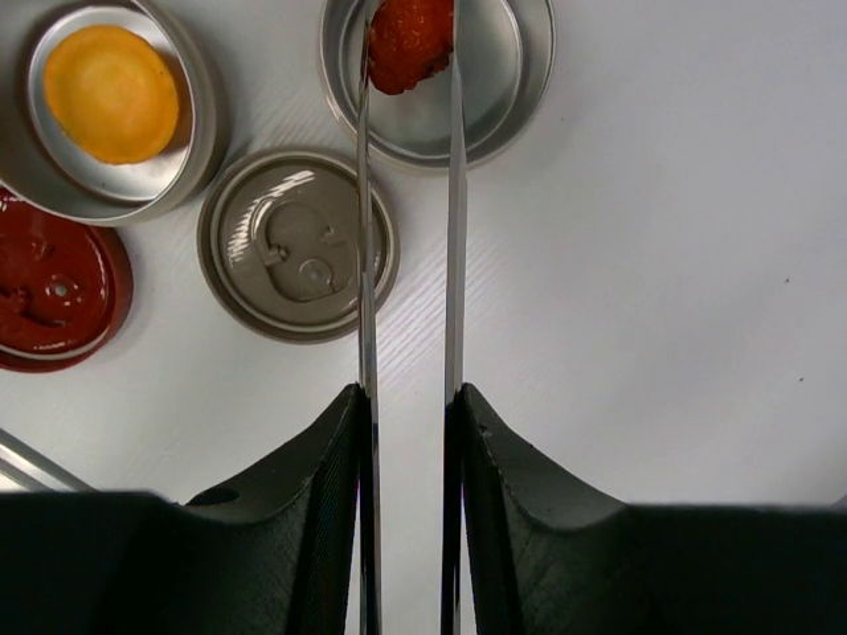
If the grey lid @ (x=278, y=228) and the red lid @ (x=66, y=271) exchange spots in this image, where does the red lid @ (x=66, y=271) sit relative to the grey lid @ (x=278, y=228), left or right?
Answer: right
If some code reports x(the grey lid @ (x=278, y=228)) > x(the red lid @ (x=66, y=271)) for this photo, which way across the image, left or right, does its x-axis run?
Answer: right
